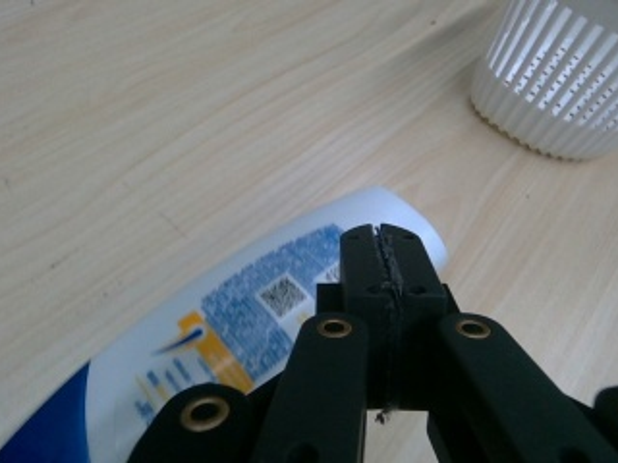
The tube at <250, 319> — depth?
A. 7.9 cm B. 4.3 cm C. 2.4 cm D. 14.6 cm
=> D.
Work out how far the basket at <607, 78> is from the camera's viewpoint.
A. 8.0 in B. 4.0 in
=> A.
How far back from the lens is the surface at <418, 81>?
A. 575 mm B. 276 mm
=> B.
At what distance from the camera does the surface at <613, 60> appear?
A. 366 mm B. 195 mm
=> B.
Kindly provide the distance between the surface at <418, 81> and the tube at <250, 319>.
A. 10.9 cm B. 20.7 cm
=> B.
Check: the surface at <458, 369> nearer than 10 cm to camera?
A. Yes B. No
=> A.
